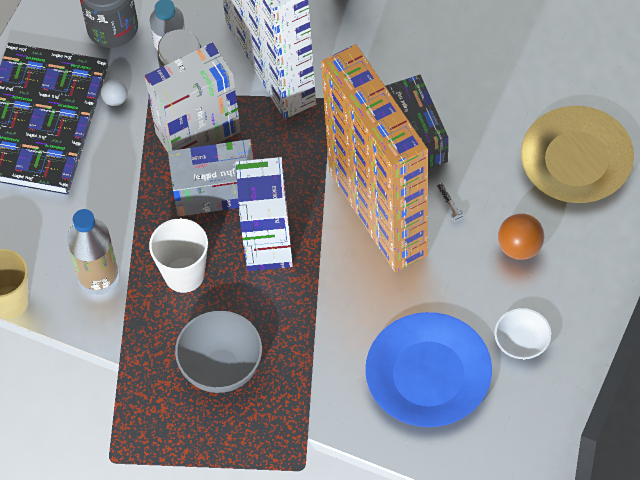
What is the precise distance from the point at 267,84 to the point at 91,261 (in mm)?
417

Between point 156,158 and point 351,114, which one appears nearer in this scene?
point 351,114

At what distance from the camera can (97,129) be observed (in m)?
3.596

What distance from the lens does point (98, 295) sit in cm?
346.4

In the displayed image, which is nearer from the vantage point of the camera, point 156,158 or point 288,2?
point 288,2

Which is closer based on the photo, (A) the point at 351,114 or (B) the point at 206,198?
(A) the point at 351,114

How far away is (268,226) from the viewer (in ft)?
11.016

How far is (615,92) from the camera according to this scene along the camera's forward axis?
359.1cm

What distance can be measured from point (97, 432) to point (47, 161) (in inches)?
26.65

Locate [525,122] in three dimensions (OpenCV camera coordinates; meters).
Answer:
(0.305, -0.175, 3.572)

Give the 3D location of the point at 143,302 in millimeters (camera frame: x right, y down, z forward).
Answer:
(-254, 90, 3454)

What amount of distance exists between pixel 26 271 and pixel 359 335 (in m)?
0.479

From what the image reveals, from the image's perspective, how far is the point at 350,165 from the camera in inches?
133.98

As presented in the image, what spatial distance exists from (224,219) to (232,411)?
12.10 inches

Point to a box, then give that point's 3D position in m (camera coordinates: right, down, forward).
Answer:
(376, 157), at (0.076, -0.111, 3.245)

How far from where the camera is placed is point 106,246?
3.366 metres

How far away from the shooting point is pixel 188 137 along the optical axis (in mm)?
3516

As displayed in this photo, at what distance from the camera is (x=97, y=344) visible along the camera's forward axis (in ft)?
11.244
